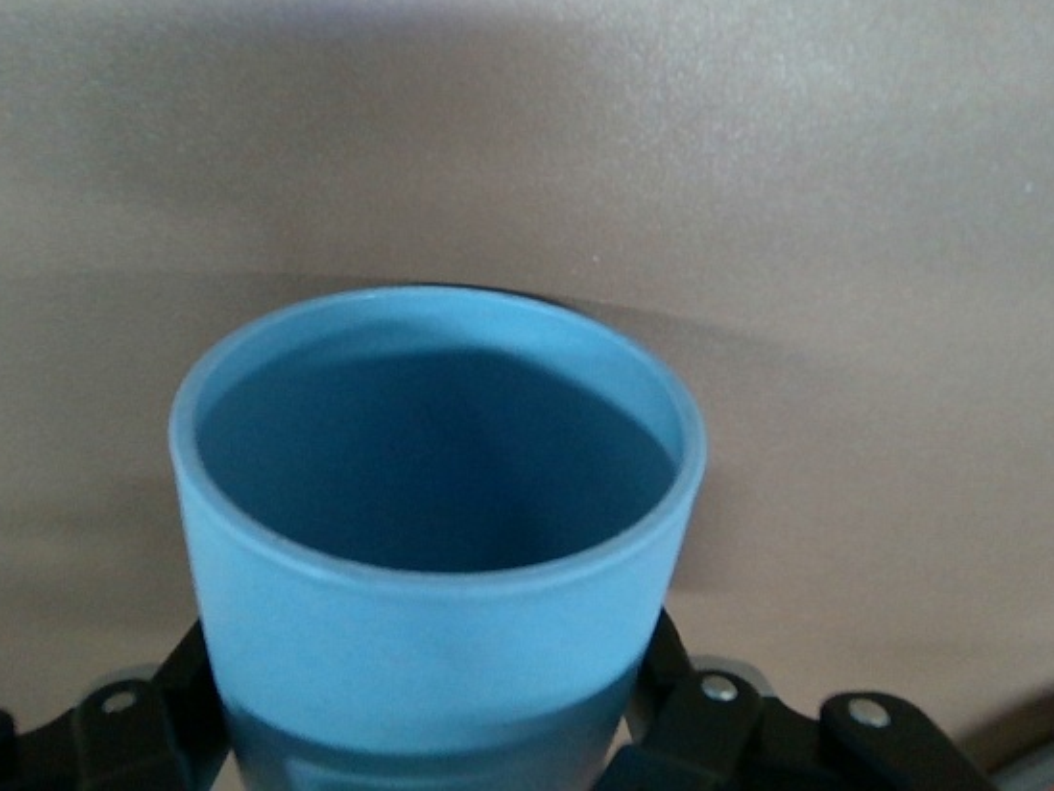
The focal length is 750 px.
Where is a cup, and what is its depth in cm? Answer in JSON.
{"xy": [440, 482], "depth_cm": 15.7}
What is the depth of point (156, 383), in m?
0.149
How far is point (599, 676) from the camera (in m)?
0.102
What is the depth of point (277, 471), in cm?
13.7
